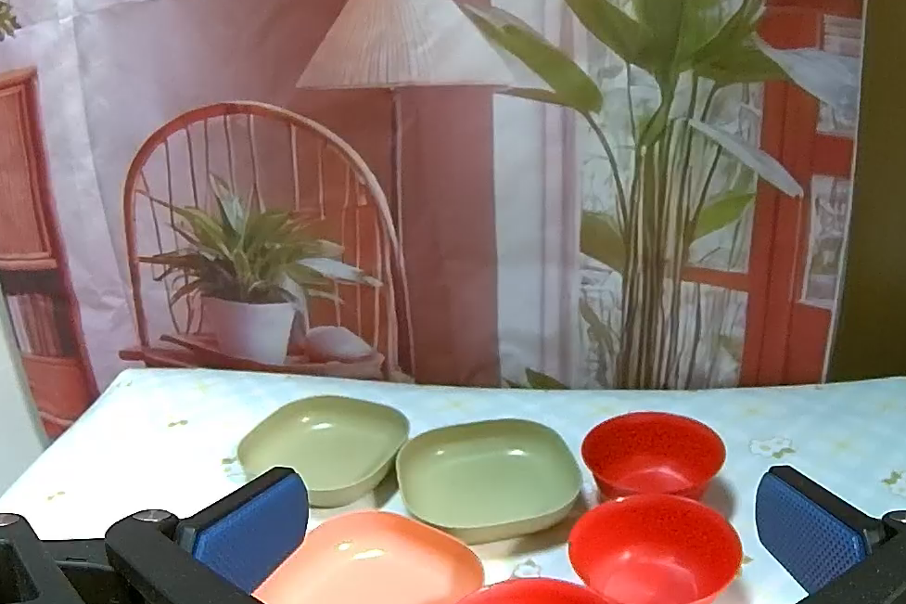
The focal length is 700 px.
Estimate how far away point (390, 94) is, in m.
0.72
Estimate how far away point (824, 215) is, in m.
0.71
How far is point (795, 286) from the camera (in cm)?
74.0
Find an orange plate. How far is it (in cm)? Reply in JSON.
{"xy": [370, 579], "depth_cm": 47.3}
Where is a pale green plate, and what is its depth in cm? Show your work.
Position in the image: (499, 479)
Edges: (401, 493), (578, 468)
Span in pixels = √((578 - 401)² + (493 - 468)²) = 179 px
Physical span ≈ 15.0 cm
Distance = focal length × physical span / span in pixels = 700 × 15.0 / 179 = 58.7 cm
